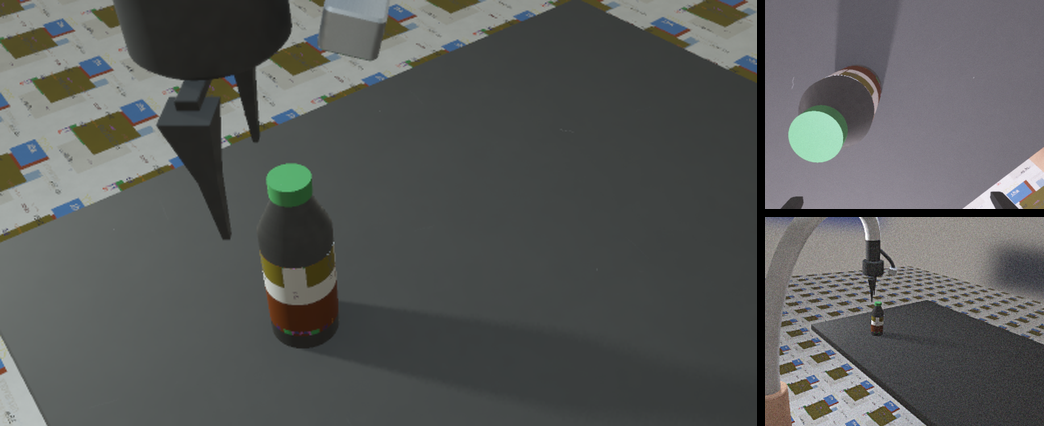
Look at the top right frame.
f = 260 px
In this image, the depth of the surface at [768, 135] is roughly 295 mm.
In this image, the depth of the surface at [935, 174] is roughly 311 mm.
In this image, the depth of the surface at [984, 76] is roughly 284 mm.
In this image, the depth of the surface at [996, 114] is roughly 295 mm.
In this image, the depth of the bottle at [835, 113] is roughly 146 mm.
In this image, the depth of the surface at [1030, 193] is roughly 1246 mm.
